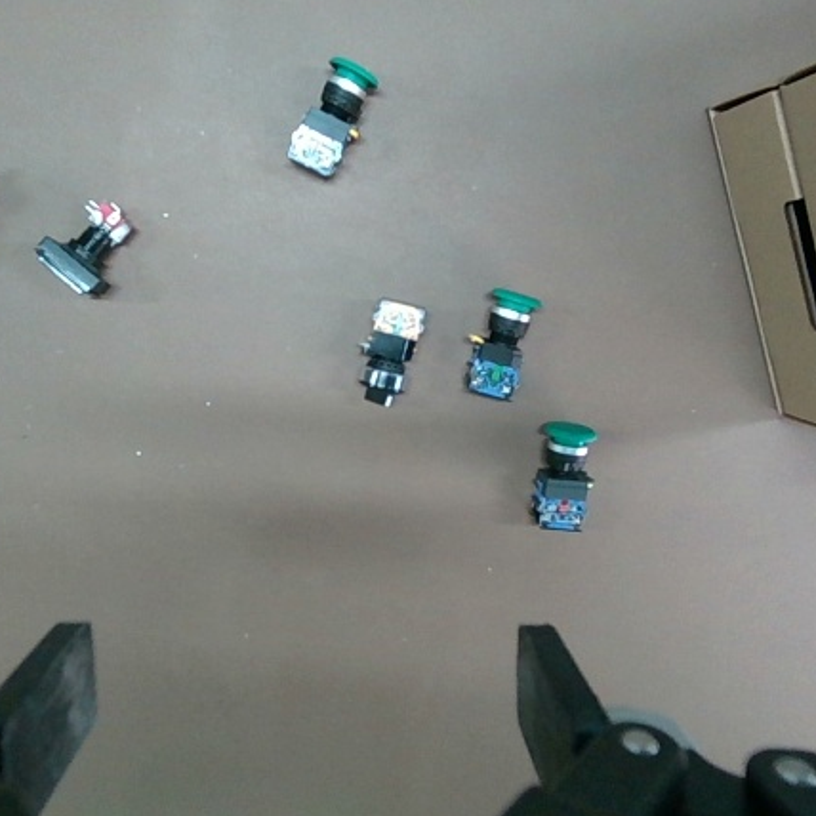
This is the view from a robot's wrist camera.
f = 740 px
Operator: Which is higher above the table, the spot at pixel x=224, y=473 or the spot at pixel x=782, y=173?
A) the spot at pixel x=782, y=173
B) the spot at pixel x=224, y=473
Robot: A)
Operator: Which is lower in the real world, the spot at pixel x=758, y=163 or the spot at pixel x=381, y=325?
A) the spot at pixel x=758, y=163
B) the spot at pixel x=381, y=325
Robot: B)
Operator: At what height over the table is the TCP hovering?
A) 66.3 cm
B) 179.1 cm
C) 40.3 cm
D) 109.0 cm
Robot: C)
